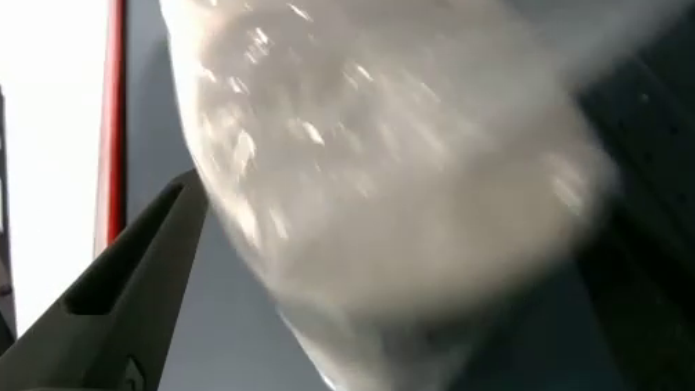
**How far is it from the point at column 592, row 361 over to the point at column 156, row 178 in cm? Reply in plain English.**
They're about 26.1cm apart.

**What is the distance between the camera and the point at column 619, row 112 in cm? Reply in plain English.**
Estimated at 24.9cm.

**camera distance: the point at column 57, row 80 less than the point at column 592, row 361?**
no

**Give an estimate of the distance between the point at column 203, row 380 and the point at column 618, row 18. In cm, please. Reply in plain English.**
My estimate is 28.7cm.

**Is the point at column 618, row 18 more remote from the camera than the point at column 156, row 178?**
no

